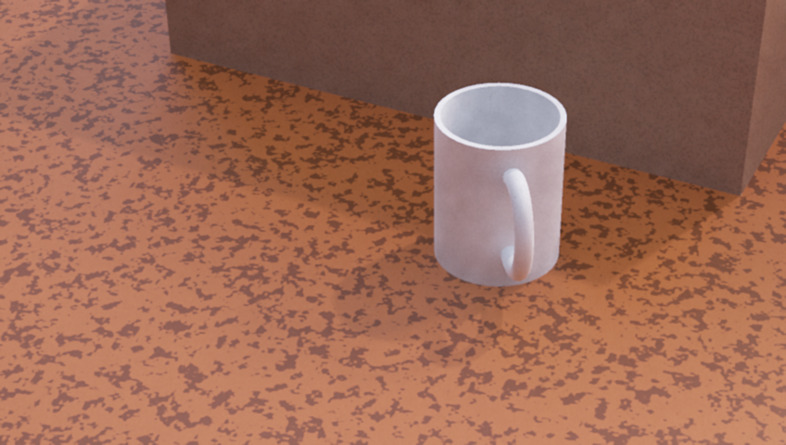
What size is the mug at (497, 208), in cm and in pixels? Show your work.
Real size ~ 11.0 cm
Endpoints: (496, 286), (501, 84)
Size in the image = sqrt((501 - 496)**2 + (286 - 84)**2) = 202 px
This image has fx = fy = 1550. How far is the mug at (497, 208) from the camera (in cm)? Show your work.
Depth = focal length * real size / size in the image = 1550 * 11.0 / 202 = 84.4 cm
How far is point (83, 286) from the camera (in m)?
0.836
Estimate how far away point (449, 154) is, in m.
0.800
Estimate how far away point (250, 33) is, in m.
1.015
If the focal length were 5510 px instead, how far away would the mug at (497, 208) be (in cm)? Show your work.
Depth = focal length * real size / size in the image = 5510 * 11.0 / 202 = 300.0 cm
